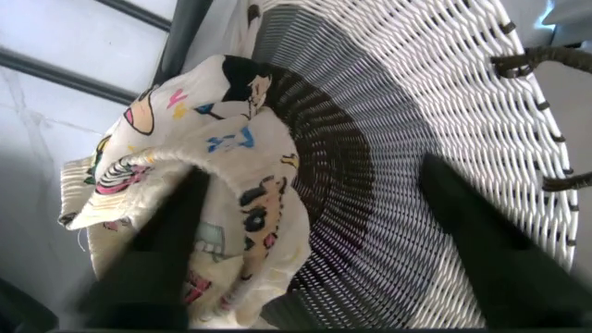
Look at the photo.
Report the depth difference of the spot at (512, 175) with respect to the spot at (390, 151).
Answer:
-15.6 cm
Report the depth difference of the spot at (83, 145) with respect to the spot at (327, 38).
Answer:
14.3 cm
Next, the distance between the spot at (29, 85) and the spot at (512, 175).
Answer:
65.9 cm
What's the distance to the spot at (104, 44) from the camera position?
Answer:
48.5 cm
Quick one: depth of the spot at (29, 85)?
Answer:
44.8 cm
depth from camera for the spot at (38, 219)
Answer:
47.4 cm
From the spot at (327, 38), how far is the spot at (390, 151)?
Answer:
20.9 cm
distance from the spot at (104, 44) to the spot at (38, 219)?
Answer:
30.1 cm
